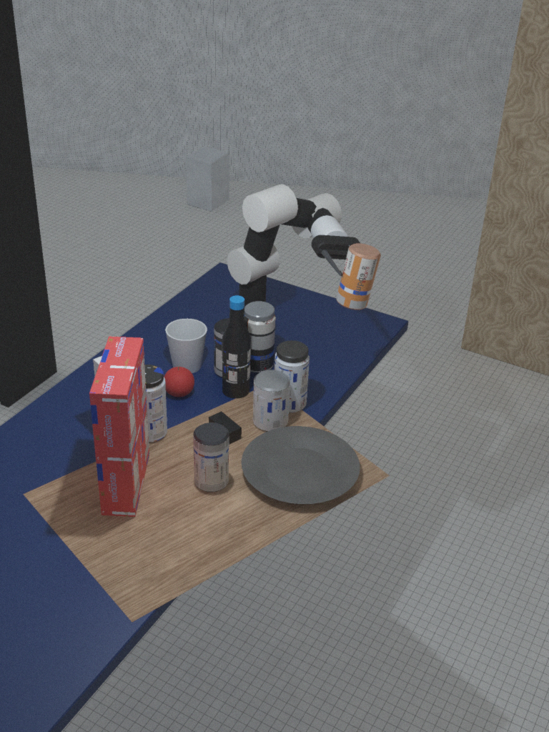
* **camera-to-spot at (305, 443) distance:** 6.1 feet
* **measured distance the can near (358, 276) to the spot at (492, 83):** 10.3 feet
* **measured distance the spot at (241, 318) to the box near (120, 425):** 1.4 feet
